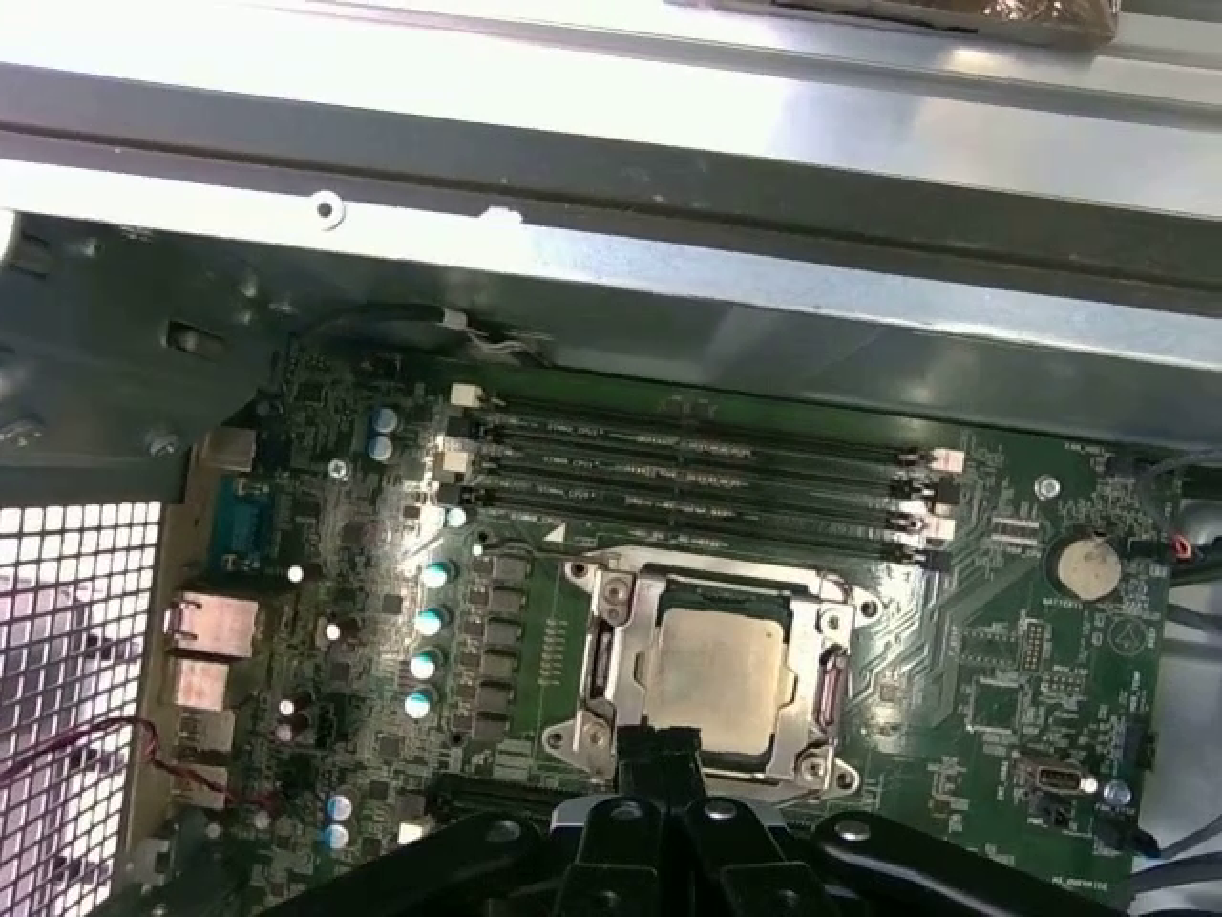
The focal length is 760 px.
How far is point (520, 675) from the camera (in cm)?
24.4
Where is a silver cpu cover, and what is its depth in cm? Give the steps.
Location: (722, 648)
Endpoints: (584, 658), (844, 693)
Size in the image = sqrt((844 - 584)^2 + (693 - 658)^2) = 262 px
Physical size: about 8.2 cm
Depth = focal length * physical size / size in the image = 760 * 8.2 / 262 = 23.8 cm
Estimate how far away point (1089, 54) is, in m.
0.266
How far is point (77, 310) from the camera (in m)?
0.131
